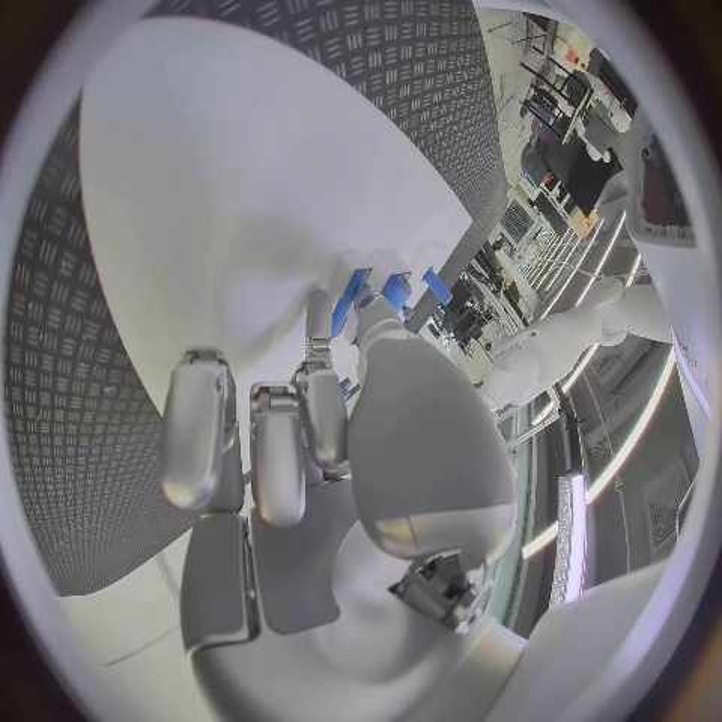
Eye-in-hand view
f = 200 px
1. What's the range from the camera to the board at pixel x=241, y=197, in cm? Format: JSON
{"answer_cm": 6}
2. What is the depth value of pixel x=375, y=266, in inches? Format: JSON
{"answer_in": 5}
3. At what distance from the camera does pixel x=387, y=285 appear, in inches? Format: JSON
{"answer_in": 6}
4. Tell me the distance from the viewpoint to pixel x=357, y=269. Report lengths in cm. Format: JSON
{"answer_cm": 12}
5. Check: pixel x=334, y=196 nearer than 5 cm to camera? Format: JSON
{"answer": false}
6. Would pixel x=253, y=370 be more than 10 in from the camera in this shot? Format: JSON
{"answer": false}
